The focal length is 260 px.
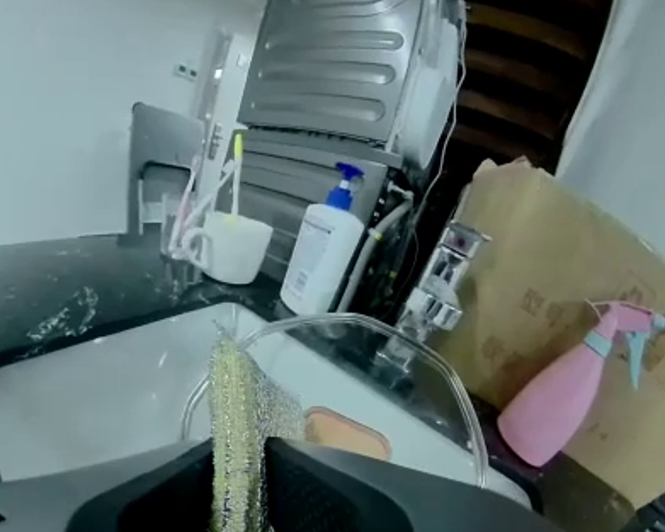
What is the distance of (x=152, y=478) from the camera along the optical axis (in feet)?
0.141

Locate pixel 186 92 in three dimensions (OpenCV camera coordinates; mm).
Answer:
(-1072, -1479, 1720)

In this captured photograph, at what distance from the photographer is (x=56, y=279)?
190 mm

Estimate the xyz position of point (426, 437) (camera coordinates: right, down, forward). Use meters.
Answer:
(0.109, 0.174, 0.241)

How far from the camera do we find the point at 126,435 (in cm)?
15.5

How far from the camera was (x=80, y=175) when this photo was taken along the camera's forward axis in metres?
1.179

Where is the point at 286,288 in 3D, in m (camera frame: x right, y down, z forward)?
(-0.064, 0.031, 0.363)

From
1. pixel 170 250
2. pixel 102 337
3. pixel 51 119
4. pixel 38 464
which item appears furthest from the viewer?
pixel 51 119

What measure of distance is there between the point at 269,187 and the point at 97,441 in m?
0.710

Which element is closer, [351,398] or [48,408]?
[48,408]

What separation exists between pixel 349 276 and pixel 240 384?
0.592 meters

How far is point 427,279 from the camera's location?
0.949 feet

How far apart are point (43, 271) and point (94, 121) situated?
71.83 inches

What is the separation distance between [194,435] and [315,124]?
717 mm

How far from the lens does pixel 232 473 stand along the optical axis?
0.065 meters

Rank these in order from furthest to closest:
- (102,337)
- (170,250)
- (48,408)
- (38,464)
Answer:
1. (170,250)
2. (102,337)
3. (48,408)
4. (38,464)

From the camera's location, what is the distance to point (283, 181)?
708 millimetres

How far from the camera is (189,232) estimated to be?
11.84 inches

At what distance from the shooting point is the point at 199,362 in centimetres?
27.1

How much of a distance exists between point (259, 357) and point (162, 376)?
5.32 inches

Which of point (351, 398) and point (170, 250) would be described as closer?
point (351, 398)

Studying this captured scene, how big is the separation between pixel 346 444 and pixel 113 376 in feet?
0.733

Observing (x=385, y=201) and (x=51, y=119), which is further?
(x=51, y=119)
